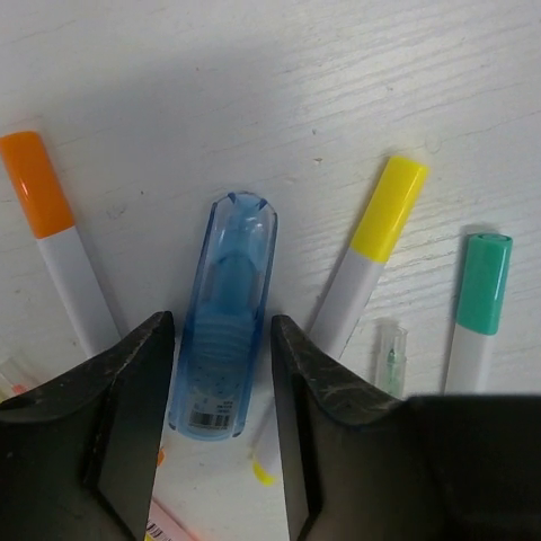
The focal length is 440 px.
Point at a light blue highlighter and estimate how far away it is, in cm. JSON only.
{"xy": [229, 258], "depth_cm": 13.3}
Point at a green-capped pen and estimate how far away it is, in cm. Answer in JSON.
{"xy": [479, 294], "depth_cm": 13.9}
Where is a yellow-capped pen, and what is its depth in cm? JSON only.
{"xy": [381, 224], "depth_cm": 13.1}
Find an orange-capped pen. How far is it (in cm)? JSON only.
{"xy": [53, 237], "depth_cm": 13.4}
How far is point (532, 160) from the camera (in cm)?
13.1
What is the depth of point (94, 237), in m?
0.142
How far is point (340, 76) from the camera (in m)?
0.125
